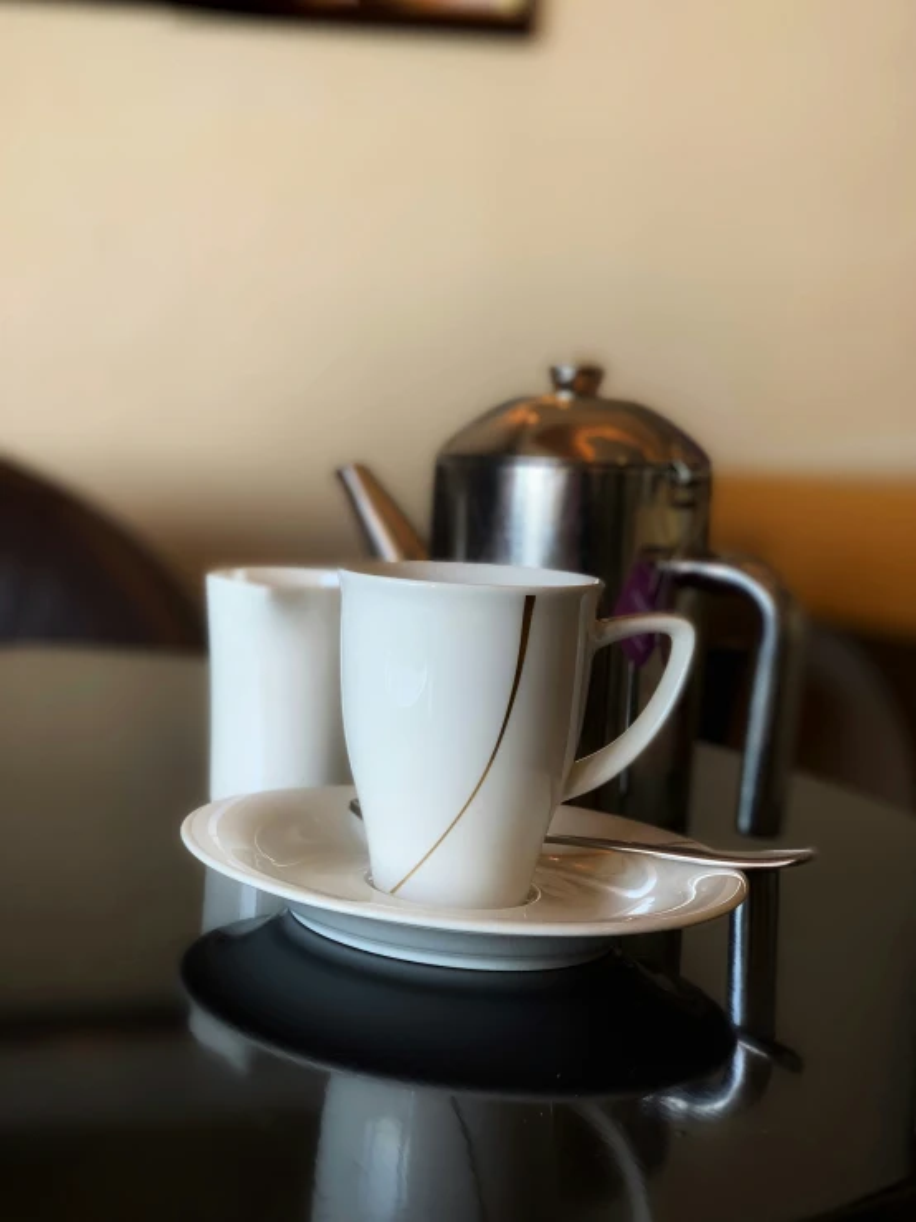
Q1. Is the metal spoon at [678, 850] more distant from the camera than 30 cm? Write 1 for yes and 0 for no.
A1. 1

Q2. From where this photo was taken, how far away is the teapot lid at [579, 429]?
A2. Roughly 68.6 cm

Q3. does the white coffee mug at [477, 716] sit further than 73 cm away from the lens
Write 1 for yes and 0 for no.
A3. 0

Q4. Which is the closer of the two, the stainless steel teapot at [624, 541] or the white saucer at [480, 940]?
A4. The white saucer

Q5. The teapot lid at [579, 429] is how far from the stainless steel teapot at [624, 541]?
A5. Roughly 4.5 cm

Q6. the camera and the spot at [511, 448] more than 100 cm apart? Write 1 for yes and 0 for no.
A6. 0

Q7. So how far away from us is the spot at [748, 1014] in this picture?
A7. Roughly 49.3 cm

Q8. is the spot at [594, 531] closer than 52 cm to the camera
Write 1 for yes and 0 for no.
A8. 0

